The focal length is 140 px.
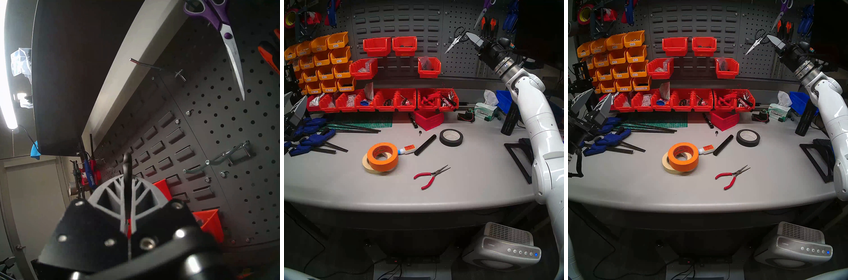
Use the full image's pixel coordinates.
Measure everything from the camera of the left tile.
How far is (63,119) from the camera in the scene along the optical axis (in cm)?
71.3

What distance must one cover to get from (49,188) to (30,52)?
2401 millimetres

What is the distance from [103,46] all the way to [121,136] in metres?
0.342

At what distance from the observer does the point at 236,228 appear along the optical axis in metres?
0.253

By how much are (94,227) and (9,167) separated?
113.34 inches

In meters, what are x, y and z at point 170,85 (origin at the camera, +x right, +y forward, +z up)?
(0.079, 0.349, 0.138)

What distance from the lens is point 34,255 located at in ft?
4.921

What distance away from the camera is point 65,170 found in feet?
7.713

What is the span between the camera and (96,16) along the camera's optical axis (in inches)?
13.30

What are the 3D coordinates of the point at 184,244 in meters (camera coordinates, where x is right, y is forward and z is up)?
(0.017, 0.048, -0.040)

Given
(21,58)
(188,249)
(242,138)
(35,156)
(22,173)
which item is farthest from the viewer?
(22,173)

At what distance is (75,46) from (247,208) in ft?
2.055

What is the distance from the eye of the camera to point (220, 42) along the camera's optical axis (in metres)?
0.241

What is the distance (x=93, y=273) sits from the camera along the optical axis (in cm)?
4.0

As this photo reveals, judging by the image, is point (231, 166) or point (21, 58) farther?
point (21, 58)

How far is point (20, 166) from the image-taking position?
2003mm

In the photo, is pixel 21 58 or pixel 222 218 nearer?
pixel 222 218
